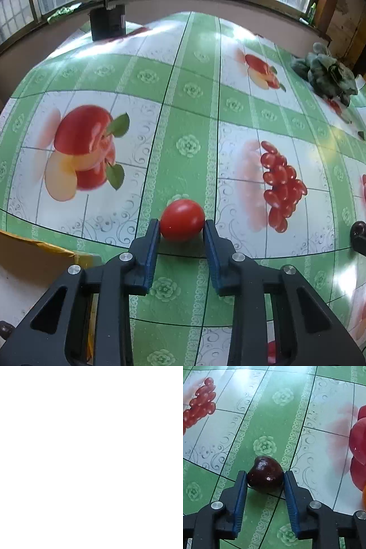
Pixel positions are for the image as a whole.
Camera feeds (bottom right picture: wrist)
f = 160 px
I'd like to know the width of the dark maroon plum near (265, 474). I need it in centimetres. 2.7
Estimate the distance from the camera to the dark maroon plum near (265, 474). I need it in centimetres. 11.2
